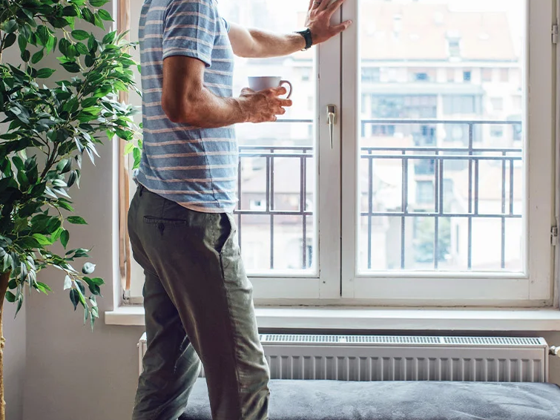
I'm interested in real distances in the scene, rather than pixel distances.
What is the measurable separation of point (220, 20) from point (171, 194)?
0.41m

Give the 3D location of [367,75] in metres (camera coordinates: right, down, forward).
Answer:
(0.27, -0.42, 3.16)

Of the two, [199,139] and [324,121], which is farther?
[324,121]

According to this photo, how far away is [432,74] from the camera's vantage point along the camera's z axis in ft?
10.3

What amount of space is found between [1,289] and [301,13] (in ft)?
4.14

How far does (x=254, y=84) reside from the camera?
227cm

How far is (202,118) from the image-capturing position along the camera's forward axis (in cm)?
219

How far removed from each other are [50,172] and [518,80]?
4.83 feet

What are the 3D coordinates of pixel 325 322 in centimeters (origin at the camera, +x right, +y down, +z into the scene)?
(14, 34, 303)

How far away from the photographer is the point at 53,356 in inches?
122

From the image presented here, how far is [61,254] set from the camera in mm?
3084

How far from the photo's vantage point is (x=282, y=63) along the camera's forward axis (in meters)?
3.14

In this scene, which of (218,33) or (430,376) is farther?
(430,376)

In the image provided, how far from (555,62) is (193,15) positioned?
4.56ft

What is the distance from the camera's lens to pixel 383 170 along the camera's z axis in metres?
3.18

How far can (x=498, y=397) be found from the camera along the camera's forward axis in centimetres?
267

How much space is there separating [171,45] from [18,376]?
1.38 metres

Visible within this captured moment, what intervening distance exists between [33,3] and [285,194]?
104cm

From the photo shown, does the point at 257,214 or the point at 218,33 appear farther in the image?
the point at 257,214

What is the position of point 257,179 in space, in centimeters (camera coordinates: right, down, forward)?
(-7, -10, 322)

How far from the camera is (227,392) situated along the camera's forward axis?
7.43 feet
